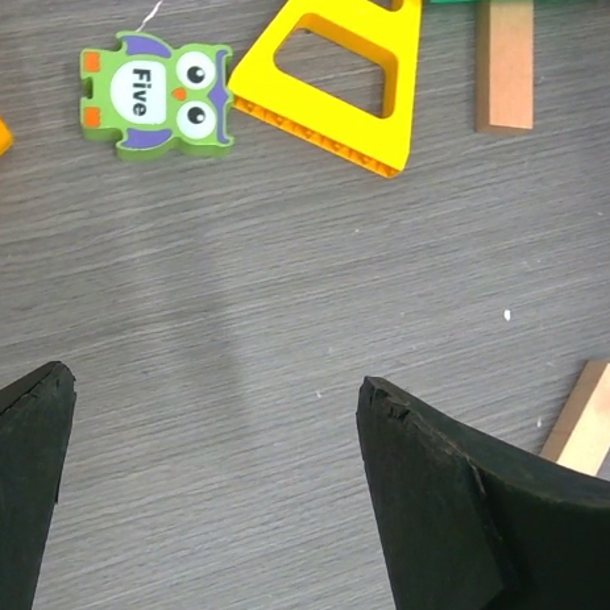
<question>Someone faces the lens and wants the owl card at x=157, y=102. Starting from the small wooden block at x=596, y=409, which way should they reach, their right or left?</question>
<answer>right</answer>
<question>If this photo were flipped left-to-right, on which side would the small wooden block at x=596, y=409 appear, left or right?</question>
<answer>left</answer>
